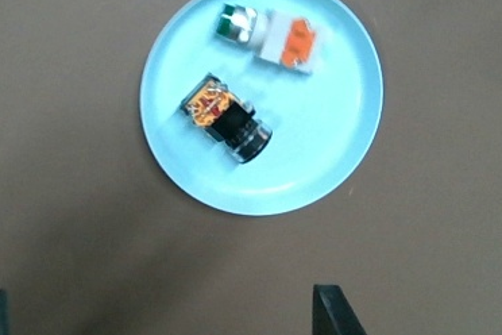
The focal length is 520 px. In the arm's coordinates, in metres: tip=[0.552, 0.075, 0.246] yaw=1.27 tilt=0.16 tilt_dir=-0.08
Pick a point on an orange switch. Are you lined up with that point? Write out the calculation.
Orange switch: at (227, 120)
Going straight down, the gripper lands at: (172, 107)
Gap right in the picture ≈ 0.039 m
Gap up in the picture ≈ -0.006 m
Picture right, in the arm's axes = (cos(yaw), sin(yaw)) = (cos(1.27), sin(1.27)) = (0.296, 0.955)
Picture up, in the arm's axes = (-sin(yaw), cos(yaw)) = (-0.955, 0.296)
Move = gap right · picture right + gap up · picture up = 0.039 · (0.296, 0.955) + (-0.006) · (-0.955, 0.296) = (0.017, 0.035) m
New position = tip + move = (0.552, 0.075) + (0.017, 0.035) = (0.569, 0.110) m
Length of the move = √(0.017² + 0.035²) = 0.039 m
Lined up (within 0.02 m)? 0.039 ≥ 0.02, so no
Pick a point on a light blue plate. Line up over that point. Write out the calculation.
Light blue plate: at (332, 157)
Going straight down, the gripper lands at: (172, 107)
Gap right in the picture ≈ 0.126 m
Gap up in the picture ≈ -0.045 m
Picture right, in the arm's axes = (cos(yaw), sin(yaw)) = (cos(1.27), sin(1.27)) = (0.296, 0.955)
Picture up, in the arm's axes = (-sin(yaw), cos(yaw)) = (-0.955, 0.296)
Move = gap right · picture right + gap up · picture up = 0.126 · (0.296, 0.955) + (-0.045) · (-0.955, 0.296) = (0.080, 0.107) m
New position = tip + move = (0.552, 0.075) + (0.080, 0.107) = (0.632, 0.182) m
Length of the move = √(0.080² + 0.107²) = 0.134 m
Lined up before the move (within 0.02 m)? 0.134 ≥ 0.02, so no
